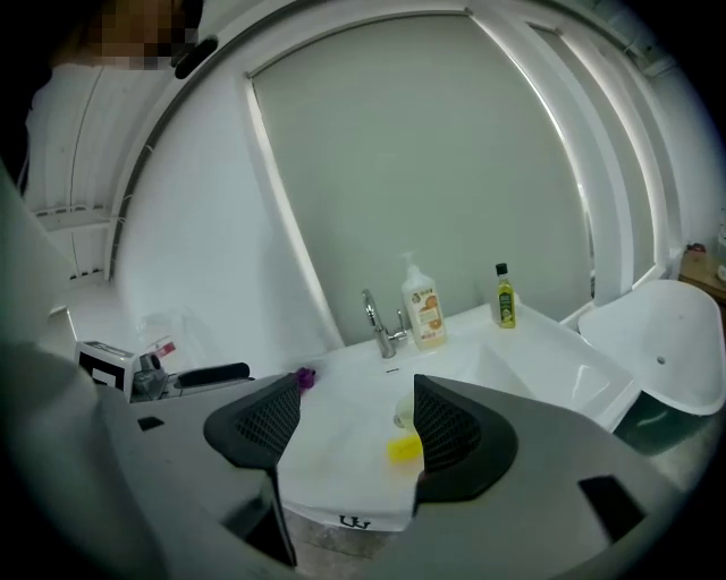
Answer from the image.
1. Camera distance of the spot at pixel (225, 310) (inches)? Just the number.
28.1
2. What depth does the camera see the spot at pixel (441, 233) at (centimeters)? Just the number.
63.8
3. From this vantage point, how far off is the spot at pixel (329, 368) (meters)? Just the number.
0.617
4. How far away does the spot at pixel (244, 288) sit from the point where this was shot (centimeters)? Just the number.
65.8
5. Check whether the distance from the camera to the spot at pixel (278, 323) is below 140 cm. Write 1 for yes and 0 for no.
1
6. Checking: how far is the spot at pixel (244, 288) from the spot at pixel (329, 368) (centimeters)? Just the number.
49.3
